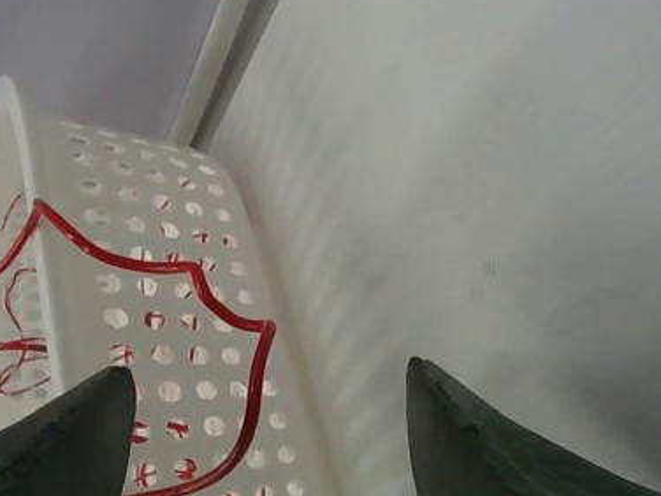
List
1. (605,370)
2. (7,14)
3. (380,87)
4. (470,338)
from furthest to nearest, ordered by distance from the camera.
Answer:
1. (7,14)
2. (380,87)
3. (470,338)
4. (605,370)

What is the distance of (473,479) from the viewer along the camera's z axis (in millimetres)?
95

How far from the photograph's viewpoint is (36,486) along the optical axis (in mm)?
89

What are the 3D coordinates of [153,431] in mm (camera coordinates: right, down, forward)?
(-48, 50, 182)

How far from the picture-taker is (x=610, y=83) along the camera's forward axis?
0.143 meters

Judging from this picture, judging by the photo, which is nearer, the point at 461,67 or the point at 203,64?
the point at 461,67

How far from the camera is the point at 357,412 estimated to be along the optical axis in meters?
0.218

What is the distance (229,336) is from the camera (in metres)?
0.213

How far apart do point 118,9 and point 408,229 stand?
17.7 cm

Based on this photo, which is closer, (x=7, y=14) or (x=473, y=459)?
(x=473, y=459)

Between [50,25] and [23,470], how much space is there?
0.822ft

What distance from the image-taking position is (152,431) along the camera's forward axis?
7.16 inches

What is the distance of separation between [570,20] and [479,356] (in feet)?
0.259

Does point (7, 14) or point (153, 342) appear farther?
point (7, 14)

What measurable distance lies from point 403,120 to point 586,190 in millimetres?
65

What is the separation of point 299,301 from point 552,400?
0.111 m

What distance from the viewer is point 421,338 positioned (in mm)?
192

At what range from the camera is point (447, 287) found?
0.600ft

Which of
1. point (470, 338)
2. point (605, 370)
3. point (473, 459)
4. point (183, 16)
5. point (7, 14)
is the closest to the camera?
point (473, 459)

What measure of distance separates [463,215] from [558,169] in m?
0.030

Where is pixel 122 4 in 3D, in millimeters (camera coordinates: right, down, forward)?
(-88, -102, 293)

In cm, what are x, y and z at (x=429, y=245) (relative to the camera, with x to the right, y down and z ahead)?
(2.6, 0.0, 18.9)

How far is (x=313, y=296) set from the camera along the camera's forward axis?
0.789ft
